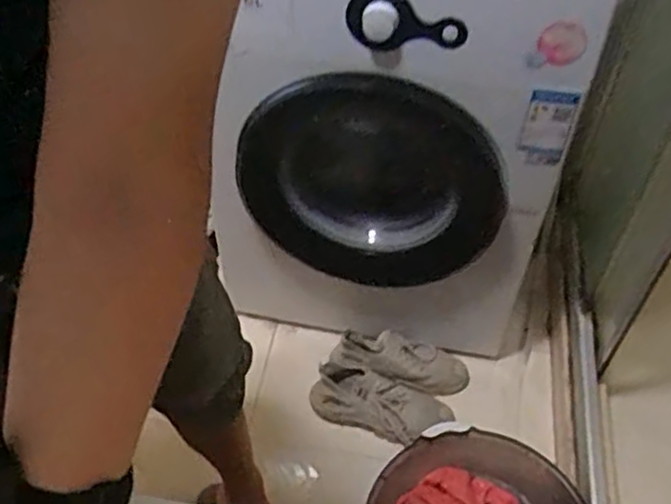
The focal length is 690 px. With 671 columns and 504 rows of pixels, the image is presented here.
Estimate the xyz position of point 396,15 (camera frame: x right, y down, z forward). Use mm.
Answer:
(83, -322, 941)

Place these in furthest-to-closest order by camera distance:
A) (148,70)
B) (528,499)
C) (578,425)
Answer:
(578,425) → (528,499) → (148,70)

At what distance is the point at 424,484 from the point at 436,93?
0.714 metres

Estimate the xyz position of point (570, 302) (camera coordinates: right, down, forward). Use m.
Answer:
(0.506, 0.109, 1.490)

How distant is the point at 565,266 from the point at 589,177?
209 millimetres

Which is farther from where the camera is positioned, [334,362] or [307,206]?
[334,362]

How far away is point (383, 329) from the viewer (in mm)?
1445

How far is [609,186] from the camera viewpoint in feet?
4.934

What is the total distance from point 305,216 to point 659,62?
77.1cm

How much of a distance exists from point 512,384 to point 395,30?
2.828ft

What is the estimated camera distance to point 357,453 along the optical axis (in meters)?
1.369

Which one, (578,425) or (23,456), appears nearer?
(23,456)

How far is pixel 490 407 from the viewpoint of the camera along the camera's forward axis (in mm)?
1509

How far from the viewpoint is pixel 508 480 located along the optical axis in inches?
47.97

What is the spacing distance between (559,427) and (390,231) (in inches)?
21.75

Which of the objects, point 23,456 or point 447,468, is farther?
point 447,468

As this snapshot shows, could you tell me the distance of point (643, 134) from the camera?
141.8 centimetres

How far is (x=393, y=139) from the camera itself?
1119mm

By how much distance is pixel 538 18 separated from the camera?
3.083 ft

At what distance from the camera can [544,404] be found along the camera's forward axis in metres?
1.446

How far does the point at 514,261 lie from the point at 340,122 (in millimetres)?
522

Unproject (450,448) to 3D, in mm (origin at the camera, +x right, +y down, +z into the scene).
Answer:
(211, 359, 1272)

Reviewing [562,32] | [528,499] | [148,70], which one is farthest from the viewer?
[528,499]
